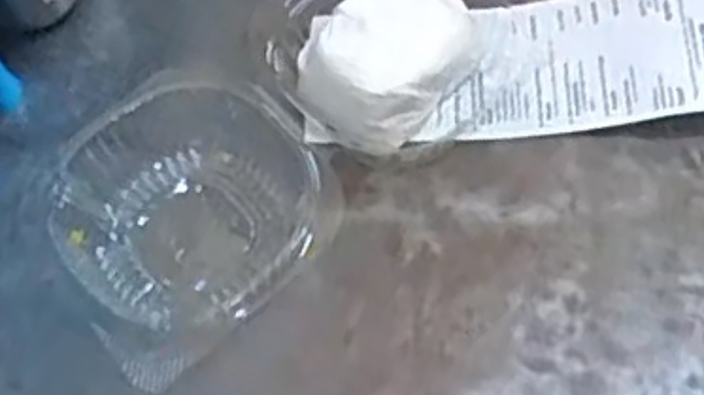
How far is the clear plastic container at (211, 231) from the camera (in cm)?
49.3
